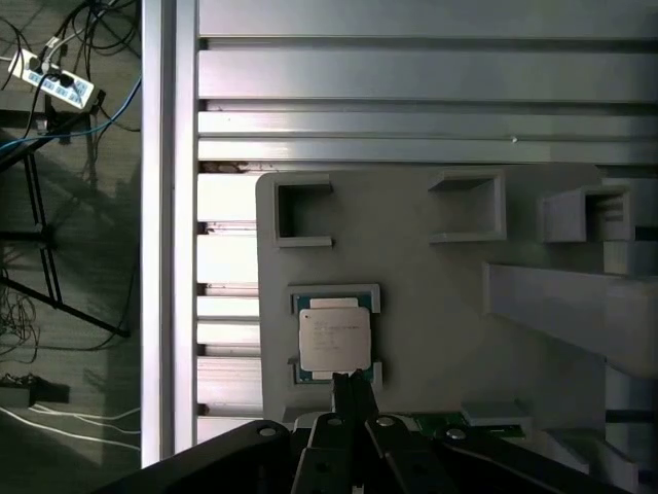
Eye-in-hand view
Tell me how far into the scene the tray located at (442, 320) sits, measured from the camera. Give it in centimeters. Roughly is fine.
approx. 26 centimeters
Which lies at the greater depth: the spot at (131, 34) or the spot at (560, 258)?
the spot at (131, 34)
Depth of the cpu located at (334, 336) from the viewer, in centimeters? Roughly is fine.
approx. 24 centimeters
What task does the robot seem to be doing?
It seems to be picking up a computer processor from its holder or placing it there.
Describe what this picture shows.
A dark gripper reaches over a grey plate with raised holders, one of which holds a computer processor, on a ribbed metal surface with cables and a power strip on the floor to the left.
